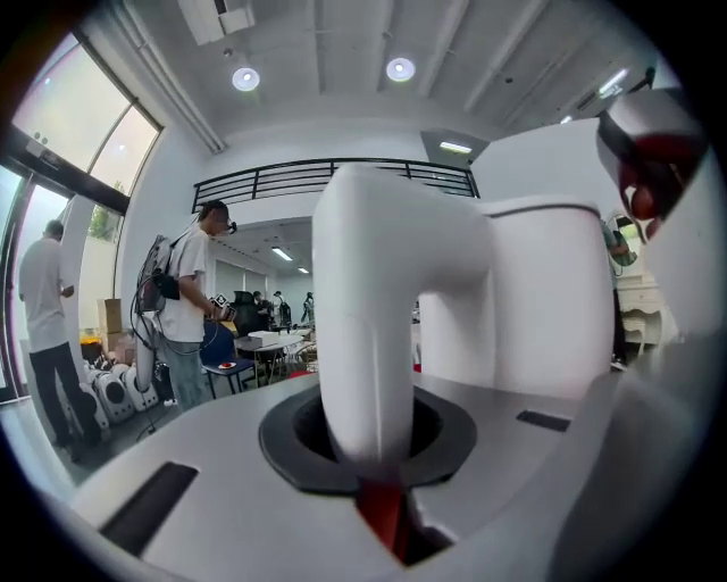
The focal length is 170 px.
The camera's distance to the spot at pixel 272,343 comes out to 1.15 m.
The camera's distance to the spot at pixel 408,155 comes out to 3.05 m.
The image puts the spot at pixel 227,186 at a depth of 2.57 m.
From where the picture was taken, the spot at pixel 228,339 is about 1.47 m away.
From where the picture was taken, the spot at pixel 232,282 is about 4.18 m away.
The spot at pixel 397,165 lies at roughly 2.96 m from the camera.
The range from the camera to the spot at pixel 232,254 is 4.05 m.
